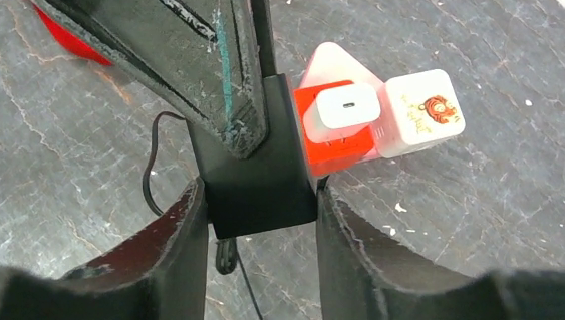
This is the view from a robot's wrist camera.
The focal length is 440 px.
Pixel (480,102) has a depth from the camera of 0.47 m.
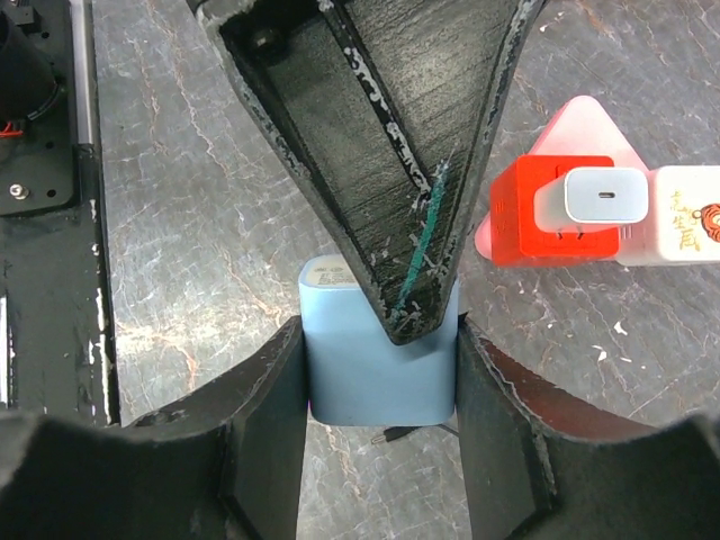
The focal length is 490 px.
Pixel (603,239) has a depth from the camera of 0.27 m.
